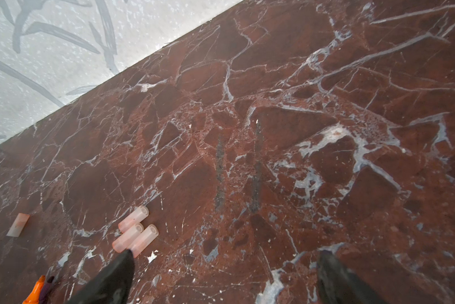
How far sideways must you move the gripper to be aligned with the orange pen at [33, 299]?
From here, 23.5 centimeters to the left.
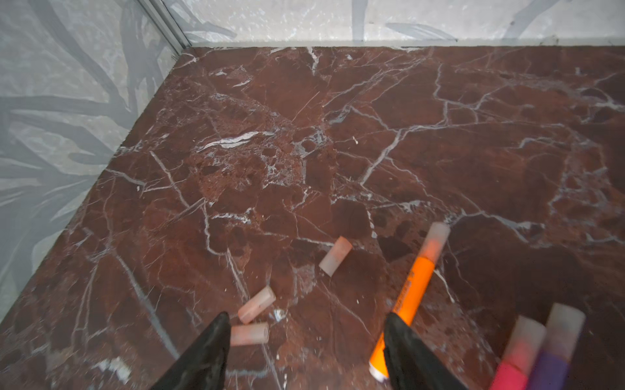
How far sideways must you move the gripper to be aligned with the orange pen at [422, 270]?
From here, 10.4 centimeters to the right.
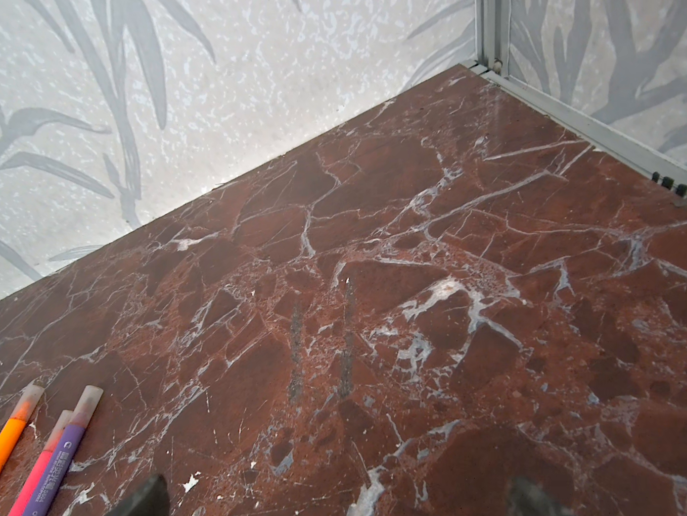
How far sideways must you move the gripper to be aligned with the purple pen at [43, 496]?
From here, 23.6 centimeters to the left.
